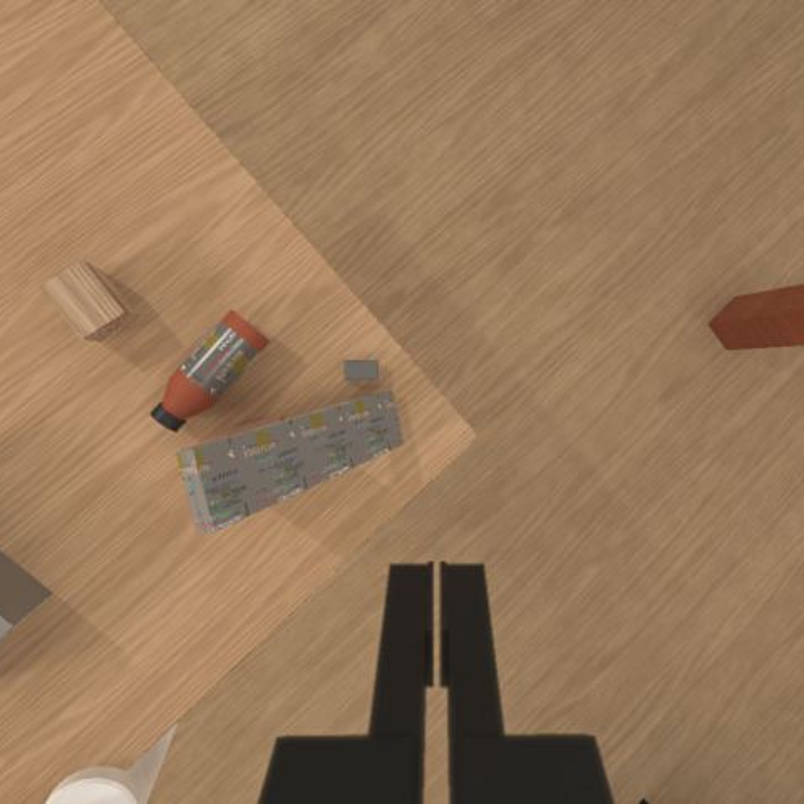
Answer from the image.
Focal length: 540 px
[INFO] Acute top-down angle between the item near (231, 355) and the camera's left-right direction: 50°
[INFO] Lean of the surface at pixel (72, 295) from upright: 90°
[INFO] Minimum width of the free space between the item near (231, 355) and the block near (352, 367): 8 centimetres
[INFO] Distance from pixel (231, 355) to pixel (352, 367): 12 centimetres
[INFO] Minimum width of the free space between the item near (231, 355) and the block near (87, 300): 6 centimetres
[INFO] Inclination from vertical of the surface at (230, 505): 44°
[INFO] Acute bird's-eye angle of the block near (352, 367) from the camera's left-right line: 1°
